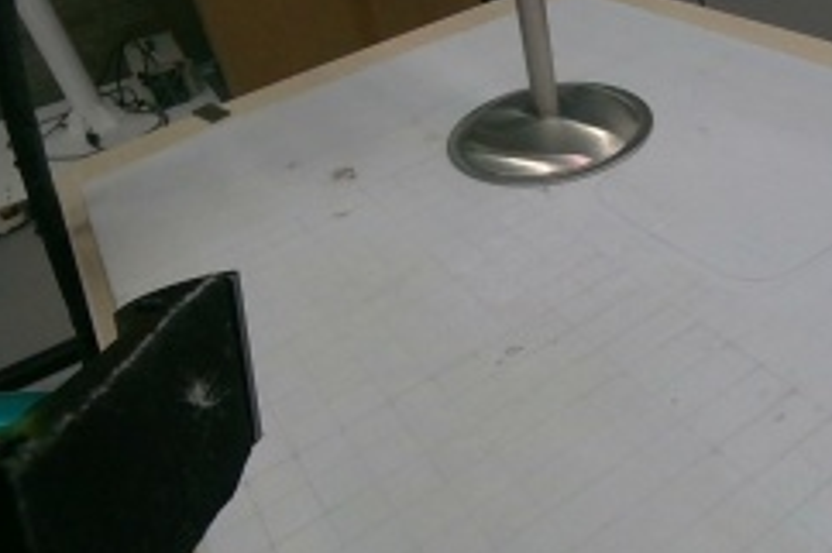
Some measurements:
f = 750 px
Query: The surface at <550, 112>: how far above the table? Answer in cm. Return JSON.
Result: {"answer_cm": 1.7}
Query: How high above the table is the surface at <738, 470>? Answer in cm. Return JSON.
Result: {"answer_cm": 0.0}
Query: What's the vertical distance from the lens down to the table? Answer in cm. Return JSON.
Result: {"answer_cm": 25.3}
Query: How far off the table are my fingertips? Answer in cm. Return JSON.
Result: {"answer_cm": 17.9}
